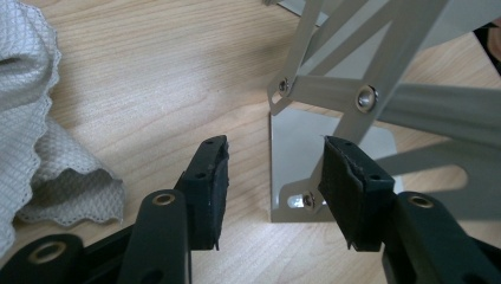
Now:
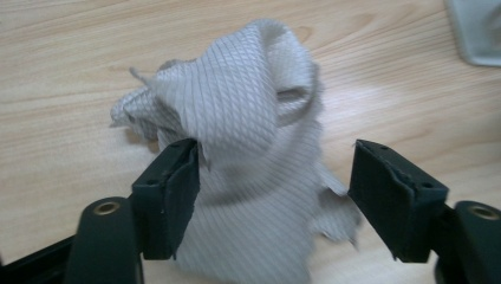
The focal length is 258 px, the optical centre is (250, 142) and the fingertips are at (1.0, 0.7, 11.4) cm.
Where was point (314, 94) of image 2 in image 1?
[52, 63]
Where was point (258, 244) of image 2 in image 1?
out of view
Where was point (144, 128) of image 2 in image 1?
out of view
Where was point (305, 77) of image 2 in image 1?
[30, 43]
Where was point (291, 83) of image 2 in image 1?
[7, 50]
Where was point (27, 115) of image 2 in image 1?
out of view
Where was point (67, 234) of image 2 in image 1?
out of view
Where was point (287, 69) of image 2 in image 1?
[2, 32]
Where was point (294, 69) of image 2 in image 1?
[11, 32]
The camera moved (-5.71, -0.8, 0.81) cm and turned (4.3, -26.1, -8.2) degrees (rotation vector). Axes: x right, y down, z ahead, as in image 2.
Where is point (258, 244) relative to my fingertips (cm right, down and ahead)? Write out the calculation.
In image 1: out of view, so can't triangulate
Depth ≈ 12.3 cm
Right of the camera = (x − centre x) × depth ÷ focal length = (258 − 250) × 12.3 ÷ 258 = 0.4 cm
Down from the camera = (y − centre y) × depth ÷ focal length = (244 − 142) × 12.3 ÷ 258 = 4.9 cm
Offset = (right, down, depth) − fingertips = (0.4, 4.9, 12.3) − (1.0, 0.7, 11.4) = (-0.6, 4.2, 0.9) cm
Is that point where the fingertips would close? no
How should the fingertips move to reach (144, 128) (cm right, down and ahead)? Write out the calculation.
In image 1: out of view, so can't triangulate
Depth ≈ 13.7 cm
Right of the camera = (x − centre x) × depth ÷ focal length = (144 − 250) × 13.7 ÷ 258 = -5.6 cm
Down from the camera = (y − centre y) × depth ÷ focal length = (128 − 142) × 13.7 ÷ 258 = -0.7 cm
Offset = (right, down, depth) − fingertips = (-5.6, -0.7, 13.7) − (1.0, 0.7, 11.4) = (-6.6, -1.4, 2.3) cm
Is that point where the fingertips would close? no
